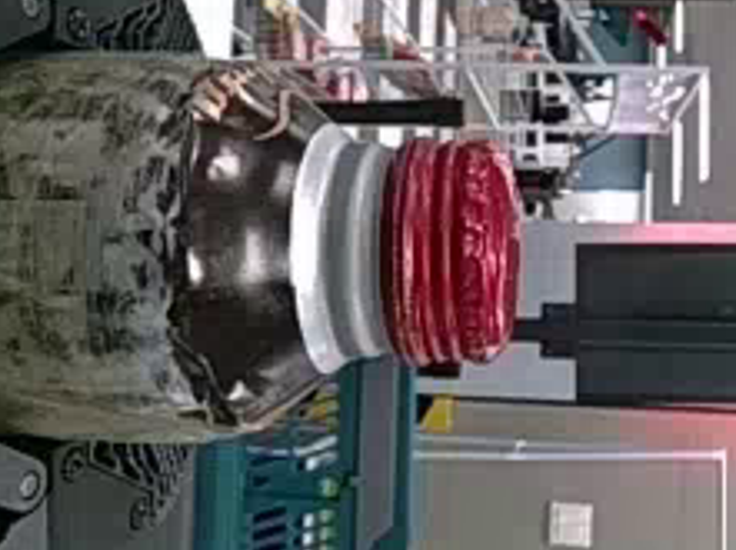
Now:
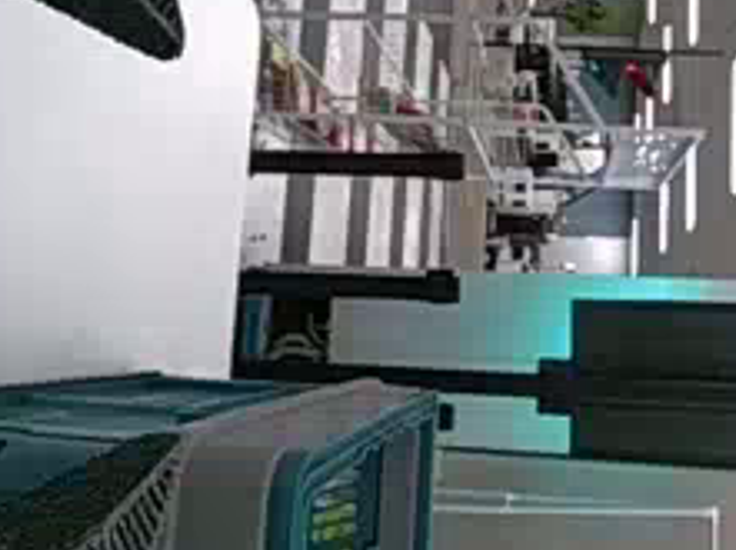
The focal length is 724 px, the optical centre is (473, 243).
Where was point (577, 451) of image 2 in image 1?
[583, 396]
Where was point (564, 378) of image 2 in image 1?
[567, 321]
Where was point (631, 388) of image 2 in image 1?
[634, 330]
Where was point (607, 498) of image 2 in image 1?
[616, 443]
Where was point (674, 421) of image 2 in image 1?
[678, 363]
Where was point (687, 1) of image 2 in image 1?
out of view
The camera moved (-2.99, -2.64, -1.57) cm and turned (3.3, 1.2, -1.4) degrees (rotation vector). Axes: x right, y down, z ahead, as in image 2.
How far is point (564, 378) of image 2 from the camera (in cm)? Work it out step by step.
Same point in image 1: (567, 321)
Lens distortion: small
Corrected for the turn = (567, 321) rotated by (-3.3, -1.2, 1.4) degrees = (550, 365)
Shift in x = 550 - 564 = -14 px
Pixels from centre = 550 - 473 = 77 px
Depth = (focal length · move right - pixels from centre · move ahead) / shift = (724 · (-2.99) - 77 · (-1.57)) / (-14) = (-2164.76 - (-120.89)) / (-14) = -2043.87 / (-14) = 146.0 cm
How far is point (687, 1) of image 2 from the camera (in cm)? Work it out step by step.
Same point in image 1: out of view, so can't triangulate
Depth ≈ 693.5 cm
